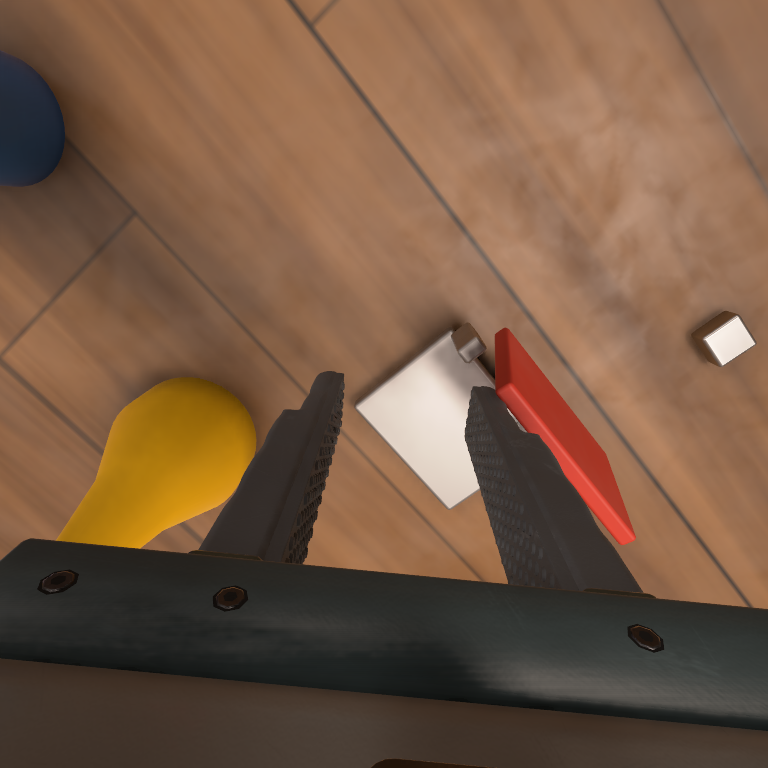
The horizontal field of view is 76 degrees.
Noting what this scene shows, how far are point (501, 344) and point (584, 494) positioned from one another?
73mm

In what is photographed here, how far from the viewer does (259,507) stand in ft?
0.35

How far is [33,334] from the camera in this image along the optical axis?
1.025 ft

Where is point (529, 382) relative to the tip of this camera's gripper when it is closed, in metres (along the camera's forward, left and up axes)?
(0.002, -0.053, 0.010)

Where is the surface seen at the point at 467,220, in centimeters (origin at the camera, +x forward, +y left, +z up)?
(28.2, -4.8, 9.4)

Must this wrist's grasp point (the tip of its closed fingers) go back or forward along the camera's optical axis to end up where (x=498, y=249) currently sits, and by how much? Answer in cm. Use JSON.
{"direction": "forward", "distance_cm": 7.9}

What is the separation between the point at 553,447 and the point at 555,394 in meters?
0.05

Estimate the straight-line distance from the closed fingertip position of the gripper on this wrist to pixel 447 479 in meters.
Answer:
0.13

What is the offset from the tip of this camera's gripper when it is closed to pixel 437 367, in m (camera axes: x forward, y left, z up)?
(0.091, -0.024, 0.019)

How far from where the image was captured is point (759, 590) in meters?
0.36

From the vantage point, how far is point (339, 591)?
2.82 inches

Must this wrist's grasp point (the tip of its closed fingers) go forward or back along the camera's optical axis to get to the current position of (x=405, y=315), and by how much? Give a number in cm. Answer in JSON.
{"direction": "forward", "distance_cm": 9.3}

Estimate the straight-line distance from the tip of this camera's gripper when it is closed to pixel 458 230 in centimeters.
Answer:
12.9

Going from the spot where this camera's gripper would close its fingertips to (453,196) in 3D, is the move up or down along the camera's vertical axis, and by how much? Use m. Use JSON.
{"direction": "up", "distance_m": 0.116}

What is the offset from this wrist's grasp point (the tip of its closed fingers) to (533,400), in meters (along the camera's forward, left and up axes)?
(-0.011, -0.051, 0.002)

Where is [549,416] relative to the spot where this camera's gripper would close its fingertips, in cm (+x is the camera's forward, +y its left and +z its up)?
(-0.4, -6.0, -0.4)

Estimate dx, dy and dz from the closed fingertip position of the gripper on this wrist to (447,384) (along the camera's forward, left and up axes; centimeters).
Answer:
(9.4, -3.0, 0.9)

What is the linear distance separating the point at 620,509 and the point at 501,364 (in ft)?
0.27

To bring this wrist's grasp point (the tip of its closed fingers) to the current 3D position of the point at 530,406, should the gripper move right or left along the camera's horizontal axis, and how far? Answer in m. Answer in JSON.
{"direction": "right", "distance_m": 0.047}

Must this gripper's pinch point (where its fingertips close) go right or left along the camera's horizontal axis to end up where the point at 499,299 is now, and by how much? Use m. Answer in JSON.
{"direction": "right", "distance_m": 0.061}
